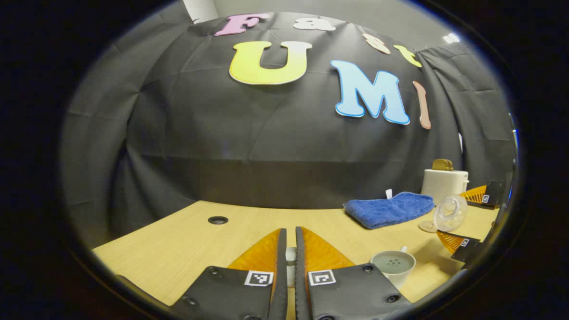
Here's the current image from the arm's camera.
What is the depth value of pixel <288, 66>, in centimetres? 52 centimetres
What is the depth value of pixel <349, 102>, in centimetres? 53 centimetres
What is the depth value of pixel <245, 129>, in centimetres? 52 centimetres
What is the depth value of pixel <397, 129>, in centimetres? 54 centimetres
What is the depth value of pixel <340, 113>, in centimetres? 53 centimetres
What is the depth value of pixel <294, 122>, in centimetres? 53 centimetres
